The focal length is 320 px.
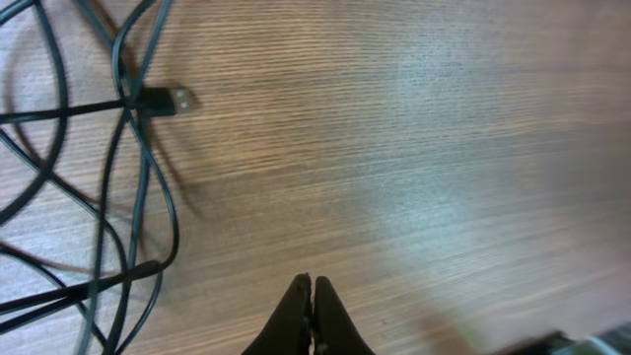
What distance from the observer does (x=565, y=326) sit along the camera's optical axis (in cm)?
48.5

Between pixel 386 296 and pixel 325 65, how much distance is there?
221 mm

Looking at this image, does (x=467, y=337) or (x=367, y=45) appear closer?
(x=367, y=45)

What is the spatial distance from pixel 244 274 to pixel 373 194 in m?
0.113

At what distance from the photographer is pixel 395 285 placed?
30.1 cm

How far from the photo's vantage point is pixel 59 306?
0.650ft

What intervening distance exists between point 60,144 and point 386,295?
10.83 inches

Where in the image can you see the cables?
(129, 148)

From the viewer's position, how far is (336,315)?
0.068 m

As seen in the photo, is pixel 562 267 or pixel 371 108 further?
pixel 562 267

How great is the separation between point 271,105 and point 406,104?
95mm

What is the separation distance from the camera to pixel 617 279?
474 mm

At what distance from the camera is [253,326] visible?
0.860ft

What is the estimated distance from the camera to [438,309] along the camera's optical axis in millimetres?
344

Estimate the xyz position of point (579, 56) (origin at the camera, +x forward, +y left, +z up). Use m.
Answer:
(0.257, -0.214, 0.099)

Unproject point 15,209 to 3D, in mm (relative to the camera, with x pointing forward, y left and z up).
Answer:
(167, 159, -16)

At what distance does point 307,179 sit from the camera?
22.0 cm

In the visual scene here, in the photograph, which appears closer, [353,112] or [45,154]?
[45,154]
